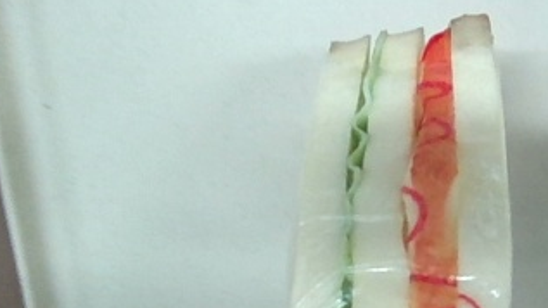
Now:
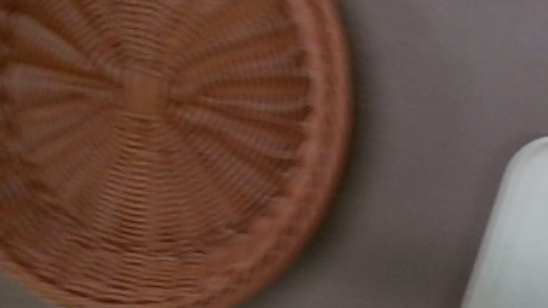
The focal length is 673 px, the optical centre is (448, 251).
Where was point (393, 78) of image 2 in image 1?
out of view
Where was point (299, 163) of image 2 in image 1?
out of view
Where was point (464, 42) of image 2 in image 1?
out of view
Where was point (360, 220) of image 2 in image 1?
out of view
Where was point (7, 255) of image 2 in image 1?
out of view
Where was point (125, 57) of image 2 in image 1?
out of view
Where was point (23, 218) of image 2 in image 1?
out of view
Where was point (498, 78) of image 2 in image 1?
out of view
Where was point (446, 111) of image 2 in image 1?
out of view
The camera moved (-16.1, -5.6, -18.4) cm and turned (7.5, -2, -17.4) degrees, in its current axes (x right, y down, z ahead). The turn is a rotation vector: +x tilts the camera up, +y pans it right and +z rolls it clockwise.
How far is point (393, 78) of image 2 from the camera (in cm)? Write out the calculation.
In image 1: out of view, so can't triangulate
Estimated depth ~ 43.2 cm
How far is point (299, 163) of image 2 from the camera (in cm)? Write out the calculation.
In image 1: out of view, so can't triangulate
Estimated depth ~ 42.3 cm
